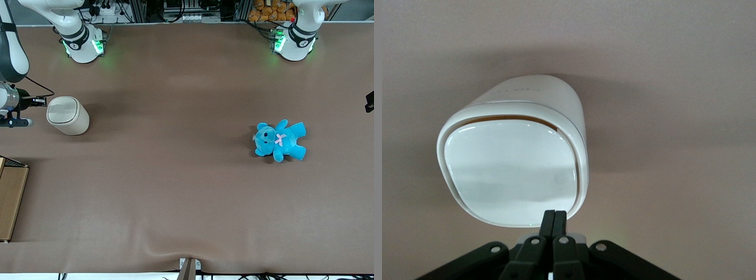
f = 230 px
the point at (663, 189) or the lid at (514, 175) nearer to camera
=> lid at (514, 175)
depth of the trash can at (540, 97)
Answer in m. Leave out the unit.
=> 0.207
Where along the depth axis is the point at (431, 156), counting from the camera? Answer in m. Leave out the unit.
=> 0.362
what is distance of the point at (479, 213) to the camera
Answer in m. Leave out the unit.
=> 0.224
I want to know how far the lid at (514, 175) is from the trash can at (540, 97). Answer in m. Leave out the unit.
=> 0.075
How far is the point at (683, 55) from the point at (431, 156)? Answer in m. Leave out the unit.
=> 0.395
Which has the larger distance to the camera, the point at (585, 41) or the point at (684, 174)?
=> point at (684, 174)
